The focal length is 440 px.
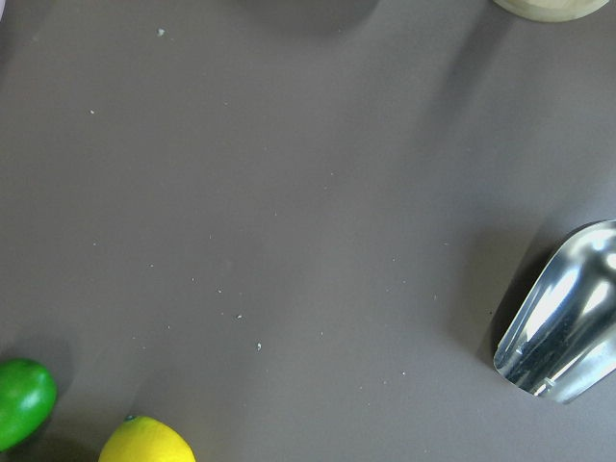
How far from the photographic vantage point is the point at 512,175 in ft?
1.175

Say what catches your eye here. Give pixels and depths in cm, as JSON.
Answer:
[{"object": "metal scoop", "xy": [562, 317], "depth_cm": 33.5}]

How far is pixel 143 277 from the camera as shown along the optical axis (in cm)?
34.2

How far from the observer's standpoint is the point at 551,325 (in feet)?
1.100

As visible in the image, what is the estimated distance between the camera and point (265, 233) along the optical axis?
347 mm

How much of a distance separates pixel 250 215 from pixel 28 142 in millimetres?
180

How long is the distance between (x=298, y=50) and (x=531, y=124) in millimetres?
197

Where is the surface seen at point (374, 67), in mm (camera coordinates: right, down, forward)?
(53, -130, 357)

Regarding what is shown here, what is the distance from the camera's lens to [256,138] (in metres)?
0.351

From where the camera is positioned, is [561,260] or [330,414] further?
[330,414]

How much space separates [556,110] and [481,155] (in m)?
0.074

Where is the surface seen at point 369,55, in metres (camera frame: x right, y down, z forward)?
(0.048, -0.140, 0.358)

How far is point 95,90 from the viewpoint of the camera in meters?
0.347

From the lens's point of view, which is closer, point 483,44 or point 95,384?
point 95,384

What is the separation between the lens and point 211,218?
13.63 inches

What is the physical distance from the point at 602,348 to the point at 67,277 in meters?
0.406

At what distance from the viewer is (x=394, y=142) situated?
0.355 m
